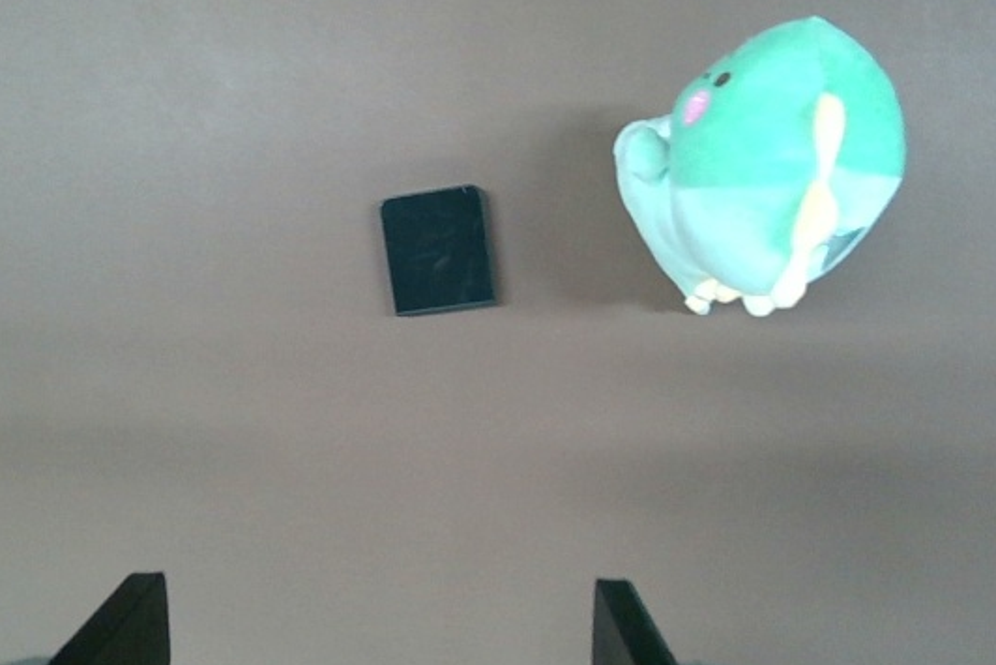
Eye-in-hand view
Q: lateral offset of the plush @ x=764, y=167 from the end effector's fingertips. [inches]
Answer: Right: 6.3 in.
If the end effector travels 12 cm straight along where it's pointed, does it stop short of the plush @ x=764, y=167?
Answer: Yes.
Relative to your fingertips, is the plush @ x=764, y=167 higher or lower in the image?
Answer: Higher.
